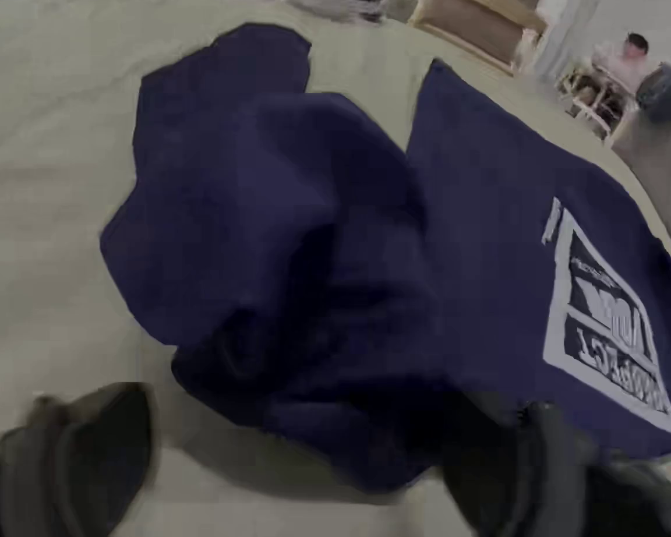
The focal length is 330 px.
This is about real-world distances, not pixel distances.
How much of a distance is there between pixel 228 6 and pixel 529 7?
1096 mm

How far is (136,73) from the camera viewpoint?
0.710 ft

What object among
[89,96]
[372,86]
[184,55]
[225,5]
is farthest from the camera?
[225,5]

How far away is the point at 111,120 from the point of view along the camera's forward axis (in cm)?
17.9

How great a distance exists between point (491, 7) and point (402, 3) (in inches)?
30.72

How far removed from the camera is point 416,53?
0.443 m

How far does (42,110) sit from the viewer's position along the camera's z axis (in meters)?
0.165

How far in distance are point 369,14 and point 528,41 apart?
908 mm

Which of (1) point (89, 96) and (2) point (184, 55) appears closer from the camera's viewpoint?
(1) point (89, 96)

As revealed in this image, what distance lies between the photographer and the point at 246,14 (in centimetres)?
37.4

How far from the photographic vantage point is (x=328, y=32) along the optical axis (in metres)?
0.394

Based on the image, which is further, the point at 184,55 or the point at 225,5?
the point at 225,5

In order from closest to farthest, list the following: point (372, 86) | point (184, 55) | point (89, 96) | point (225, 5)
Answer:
point (89, 96), point (184, 55), point (372, 86), point (225, 5)

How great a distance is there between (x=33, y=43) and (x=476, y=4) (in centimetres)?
135.3

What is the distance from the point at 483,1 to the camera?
87.3cm

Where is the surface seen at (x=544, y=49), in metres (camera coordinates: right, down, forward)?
(2.238, -2.144, 2.480)

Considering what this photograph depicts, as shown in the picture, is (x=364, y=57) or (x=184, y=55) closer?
(x=184, y=55)

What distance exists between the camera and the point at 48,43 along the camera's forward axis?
221 millimetres

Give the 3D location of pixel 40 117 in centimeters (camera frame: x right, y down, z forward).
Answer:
(-21.7, -11.1, 16.1)

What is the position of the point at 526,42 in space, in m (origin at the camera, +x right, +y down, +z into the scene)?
(0.803, -0.871, 0.985)

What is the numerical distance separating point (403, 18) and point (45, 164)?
2.004 m

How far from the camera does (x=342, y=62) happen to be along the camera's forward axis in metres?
0.329

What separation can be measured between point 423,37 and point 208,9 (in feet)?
1.401
